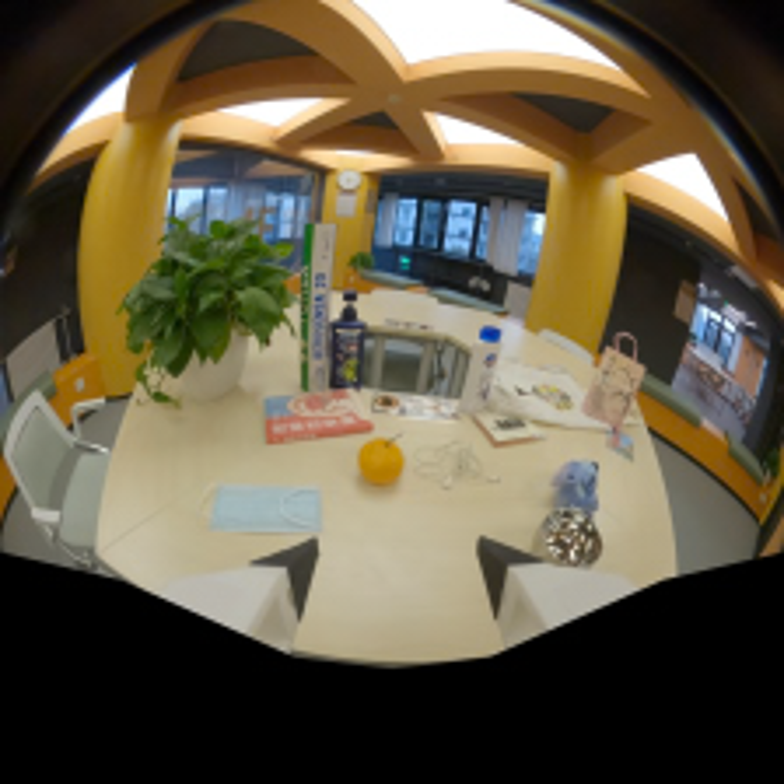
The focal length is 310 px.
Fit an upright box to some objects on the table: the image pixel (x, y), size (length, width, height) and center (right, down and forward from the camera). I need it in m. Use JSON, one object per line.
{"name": "orange fruit", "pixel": [379, 460], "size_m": [0.060, 0.056, 0.062], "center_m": [-0.019, 0.119, 0.474]}

